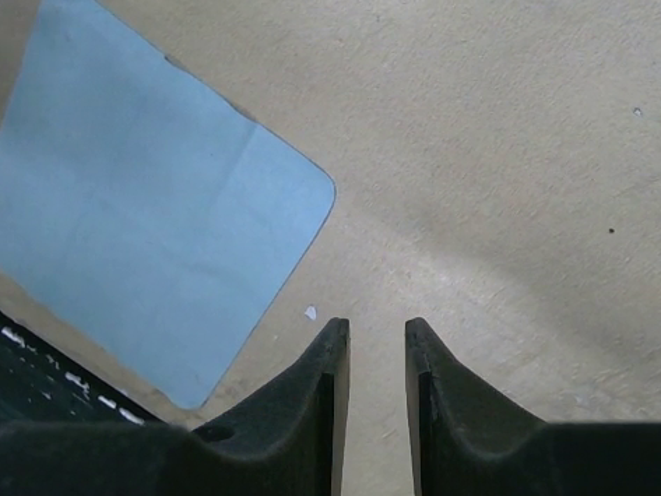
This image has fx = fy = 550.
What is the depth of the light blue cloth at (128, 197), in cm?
23.2
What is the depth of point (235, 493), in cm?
4.8
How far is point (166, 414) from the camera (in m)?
0.262
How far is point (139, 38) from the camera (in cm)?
20.5
